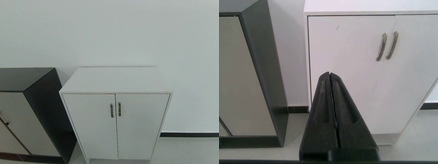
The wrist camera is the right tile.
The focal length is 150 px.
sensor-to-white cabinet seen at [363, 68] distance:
51.5 cm
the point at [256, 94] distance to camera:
55.0 cm
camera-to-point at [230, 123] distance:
66.0 cm
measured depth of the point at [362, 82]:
55.5 cm
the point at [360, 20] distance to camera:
41.1 cm
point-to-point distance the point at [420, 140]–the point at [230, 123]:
104.7 cm
